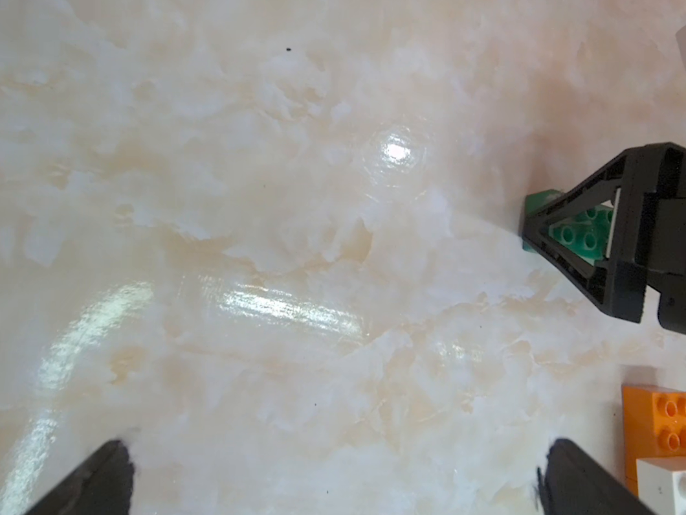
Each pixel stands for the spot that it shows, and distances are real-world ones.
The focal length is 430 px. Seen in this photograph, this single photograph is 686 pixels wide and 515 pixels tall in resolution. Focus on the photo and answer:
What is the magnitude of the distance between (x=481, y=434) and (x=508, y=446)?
0.018 metres

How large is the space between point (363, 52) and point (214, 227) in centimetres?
11.9

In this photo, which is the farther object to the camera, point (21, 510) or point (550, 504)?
point (21, 510)

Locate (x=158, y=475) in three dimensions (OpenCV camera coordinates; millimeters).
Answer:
(-74, 81, 183)

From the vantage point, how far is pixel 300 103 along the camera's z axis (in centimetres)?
21.3

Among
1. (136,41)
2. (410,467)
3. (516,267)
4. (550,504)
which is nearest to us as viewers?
(550,504)

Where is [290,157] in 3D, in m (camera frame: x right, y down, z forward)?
(-0.026, -0.047, 0.210)

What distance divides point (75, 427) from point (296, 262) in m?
0.106

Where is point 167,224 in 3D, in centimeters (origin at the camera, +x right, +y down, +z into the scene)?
(-7.7, -1.4, 18.9)

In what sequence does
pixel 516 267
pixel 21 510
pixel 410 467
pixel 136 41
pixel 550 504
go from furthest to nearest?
1. pixel 516 267
2. pixel 410 467
3. pixel 136 41
4. pixel 21 510
5. pixel 550 504

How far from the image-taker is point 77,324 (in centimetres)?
17.6

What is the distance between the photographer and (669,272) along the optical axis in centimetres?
15.6

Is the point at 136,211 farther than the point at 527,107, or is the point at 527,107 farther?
the point at 527,107

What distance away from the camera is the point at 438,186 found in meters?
0.237

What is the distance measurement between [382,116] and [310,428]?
149 mm

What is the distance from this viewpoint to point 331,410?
20.9 cm

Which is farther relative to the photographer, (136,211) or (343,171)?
(343,171)

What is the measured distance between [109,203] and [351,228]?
0.109 meters

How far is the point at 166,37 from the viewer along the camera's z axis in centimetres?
19.4

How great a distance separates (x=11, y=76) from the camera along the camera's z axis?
0.172m

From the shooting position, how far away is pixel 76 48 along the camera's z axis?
0.592 ft

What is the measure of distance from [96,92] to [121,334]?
9.7 centimetres

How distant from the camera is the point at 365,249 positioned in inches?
8.67
